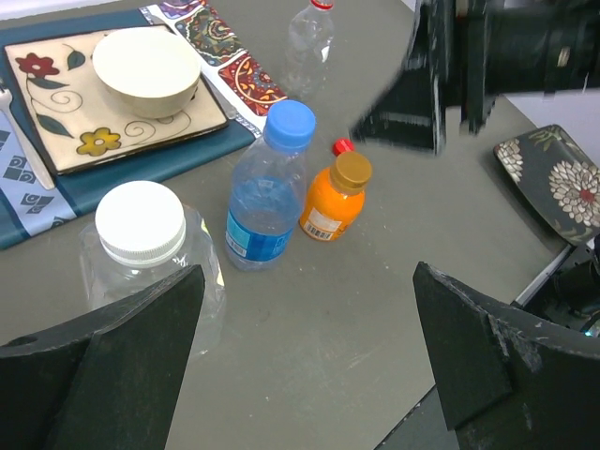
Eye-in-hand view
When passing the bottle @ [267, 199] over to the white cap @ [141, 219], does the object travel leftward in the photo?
yes
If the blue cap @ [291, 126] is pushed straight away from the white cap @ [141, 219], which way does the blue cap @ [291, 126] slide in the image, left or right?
right
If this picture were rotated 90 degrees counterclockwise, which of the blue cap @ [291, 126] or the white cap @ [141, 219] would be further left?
the blue cap
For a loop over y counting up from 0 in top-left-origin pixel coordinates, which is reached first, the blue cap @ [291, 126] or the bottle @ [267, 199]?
the blue cap
